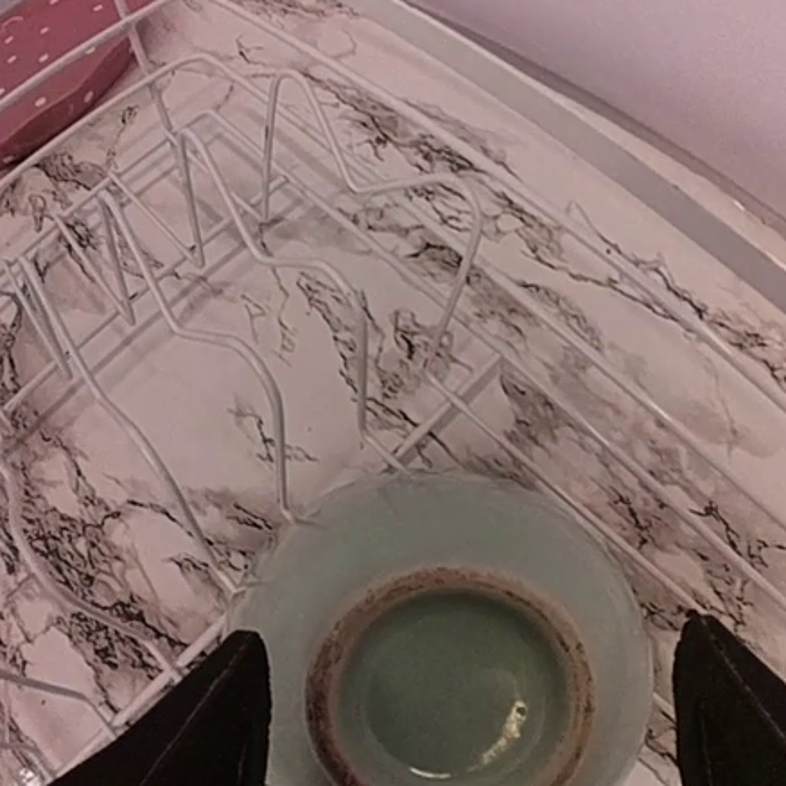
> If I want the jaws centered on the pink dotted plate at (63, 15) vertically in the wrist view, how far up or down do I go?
15.0 centimetres up
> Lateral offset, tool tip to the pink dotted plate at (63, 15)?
25.4 centimetres left
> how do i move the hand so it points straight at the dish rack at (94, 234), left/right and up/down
16.2 centimetres left and 3.0 centimetres up
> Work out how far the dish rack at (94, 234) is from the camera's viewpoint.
~23.8 centimetres
